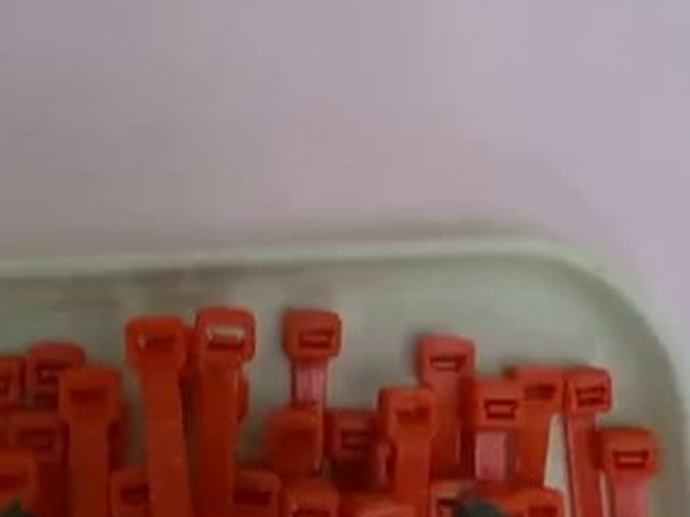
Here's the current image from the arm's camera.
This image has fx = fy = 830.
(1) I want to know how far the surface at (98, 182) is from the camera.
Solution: 14.3 centimeters
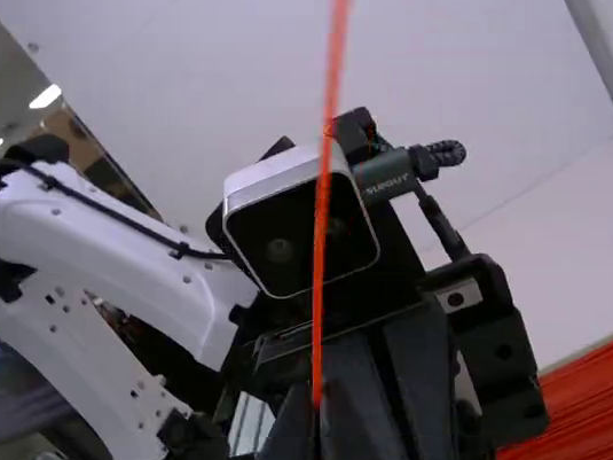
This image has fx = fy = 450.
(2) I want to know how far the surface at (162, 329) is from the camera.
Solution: 29.1 centimeters
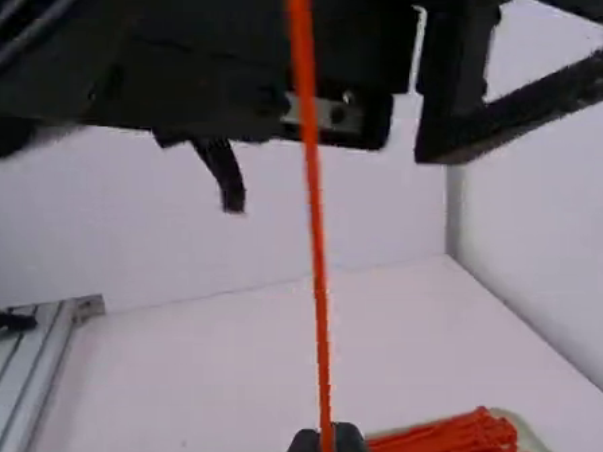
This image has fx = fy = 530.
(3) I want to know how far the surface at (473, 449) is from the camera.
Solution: 52.2 centimeters
